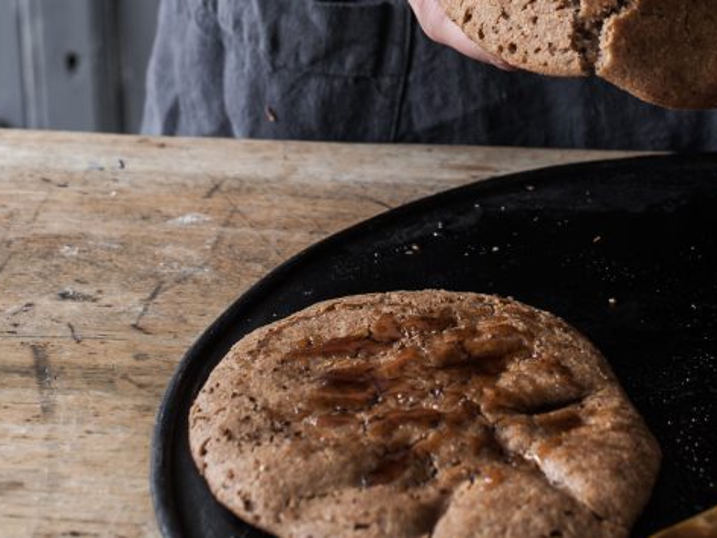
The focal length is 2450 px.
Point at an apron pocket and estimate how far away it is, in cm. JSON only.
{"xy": [268, 52], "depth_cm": 127.5}
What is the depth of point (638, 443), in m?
0.963
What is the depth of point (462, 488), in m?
0.950
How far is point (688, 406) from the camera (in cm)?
99.3
